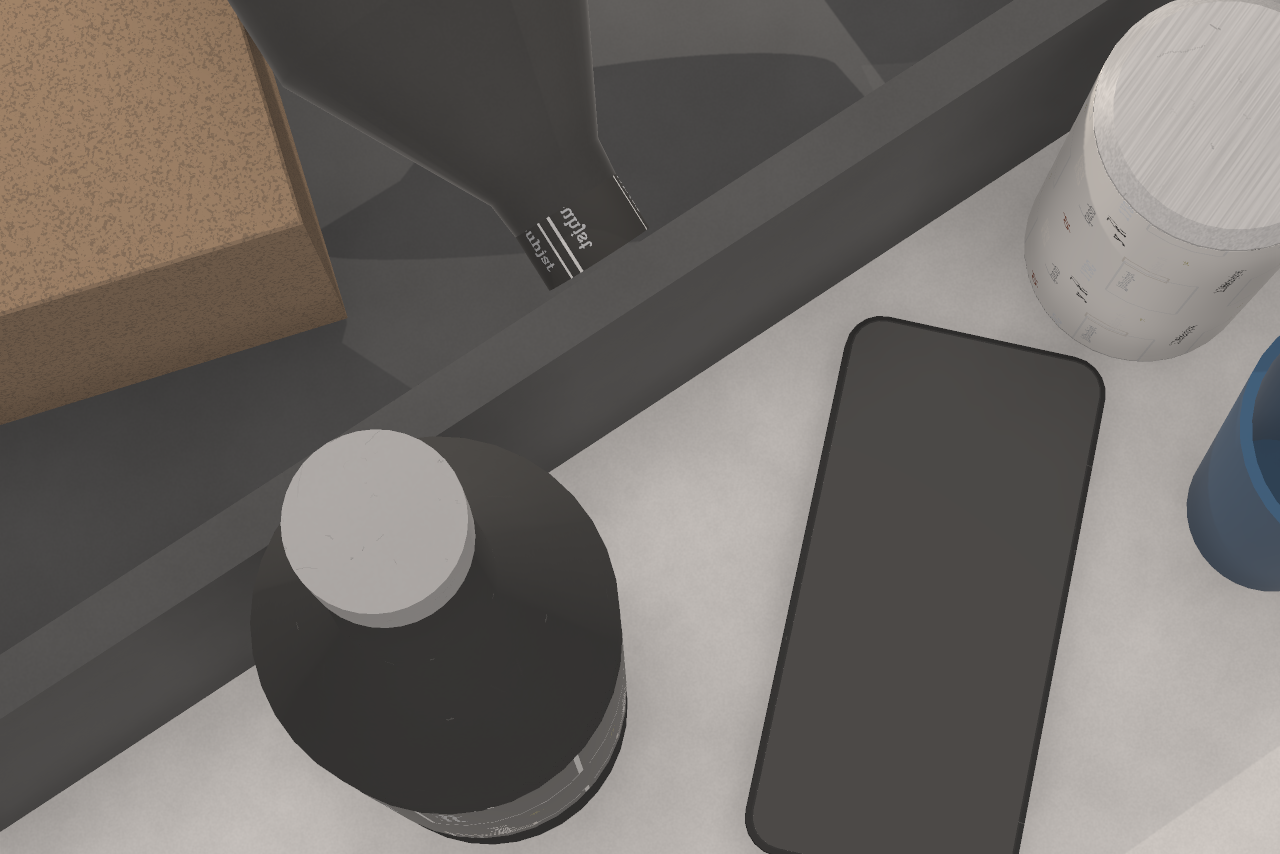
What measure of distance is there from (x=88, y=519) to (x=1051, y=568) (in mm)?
271

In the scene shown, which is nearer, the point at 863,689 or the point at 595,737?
the point at 595,737

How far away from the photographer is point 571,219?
2.001 ft

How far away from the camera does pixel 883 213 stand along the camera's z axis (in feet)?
2.19

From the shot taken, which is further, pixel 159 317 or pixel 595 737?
pixel 159 317

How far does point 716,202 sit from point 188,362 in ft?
0.61

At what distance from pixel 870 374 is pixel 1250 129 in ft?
0.47

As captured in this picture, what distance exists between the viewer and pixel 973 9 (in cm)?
73.0

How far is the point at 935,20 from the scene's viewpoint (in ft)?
2.39

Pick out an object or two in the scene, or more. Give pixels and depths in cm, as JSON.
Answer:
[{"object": "phone", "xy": [927, 597], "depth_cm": 68.8}]

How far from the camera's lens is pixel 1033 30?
0.60 metres

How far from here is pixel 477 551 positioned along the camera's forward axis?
0.42 metres

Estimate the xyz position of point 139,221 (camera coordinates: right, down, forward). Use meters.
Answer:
(-0.125, -0.051, 0.618)

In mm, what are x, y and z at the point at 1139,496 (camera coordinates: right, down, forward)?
(142, 20, 702)

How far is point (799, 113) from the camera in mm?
723

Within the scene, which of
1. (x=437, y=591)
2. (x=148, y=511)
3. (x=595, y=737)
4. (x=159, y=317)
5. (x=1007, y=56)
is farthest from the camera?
(x=148, y=511)

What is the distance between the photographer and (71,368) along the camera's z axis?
67.4 centimetres

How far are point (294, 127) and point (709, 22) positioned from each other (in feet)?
0.41
